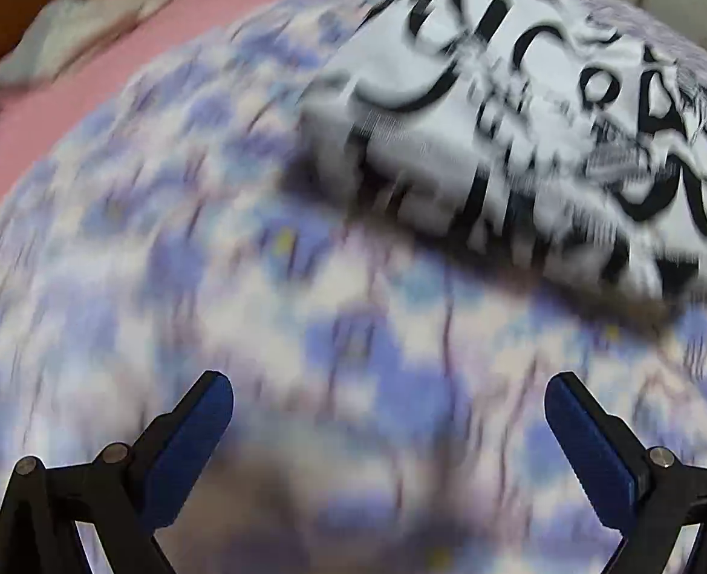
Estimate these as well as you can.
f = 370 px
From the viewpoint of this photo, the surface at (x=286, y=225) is 8 inches away.
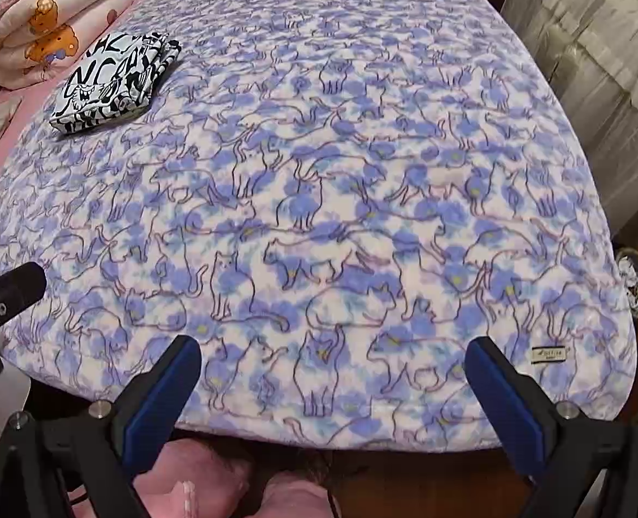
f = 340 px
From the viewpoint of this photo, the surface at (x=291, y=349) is 16 inches away.
